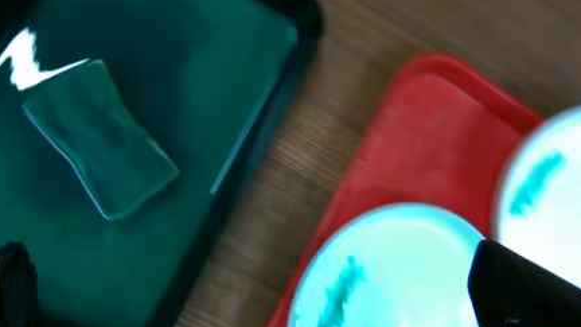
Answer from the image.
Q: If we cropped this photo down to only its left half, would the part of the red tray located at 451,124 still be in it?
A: no
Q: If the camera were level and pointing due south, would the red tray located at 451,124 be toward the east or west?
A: west
